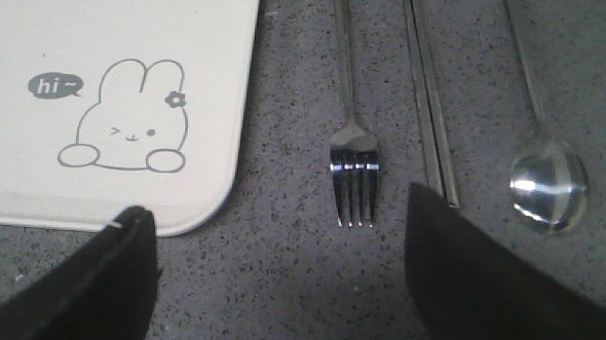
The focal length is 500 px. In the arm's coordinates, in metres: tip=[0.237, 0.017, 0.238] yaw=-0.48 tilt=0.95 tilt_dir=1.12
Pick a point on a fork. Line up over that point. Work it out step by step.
Fork: pixel (351, 122)
Spot straight below the gripper: (300, 335)
Error right in the image ~ 0.032 m
Error up in the image ~ 0.101 m
Image right, in the arm's axes = (cos(yaw), sin(yaw)) = (cos(-0.48), sin(-0.48)) = (0.887, -0.462)
Image up, in the arm's axes = (-sin(yaw), cos(yaw)) = (0.462, 0.887)
Move = error right * image right + error up * image up = 0.032 * (0.887, -0.462) + 0.101 * (0.462, 0.887) = (0.075, 0.075) m
Target = tip + move = (0.237, 0.017) + (0.075, 0.075) = (0.312, 0.092) m
Length of the move = sqrt(0.075**2 + 0.075**2) = 0.106 m
Lined up already (within 0.02 m)? 0.106 >= 0.02, so no
